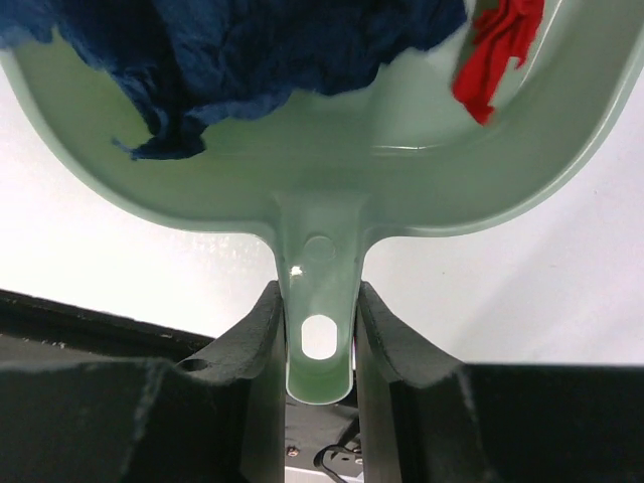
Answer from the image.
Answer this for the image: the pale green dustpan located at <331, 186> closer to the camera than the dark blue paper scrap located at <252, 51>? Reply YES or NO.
NO.
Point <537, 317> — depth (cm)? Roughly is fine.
20
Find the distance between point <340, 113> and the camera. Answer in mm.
124
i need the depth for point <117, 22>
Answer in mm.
87
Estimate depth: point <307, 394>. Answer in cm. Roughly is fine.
13
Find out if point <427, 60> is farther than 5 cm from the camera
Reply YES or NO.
YES.
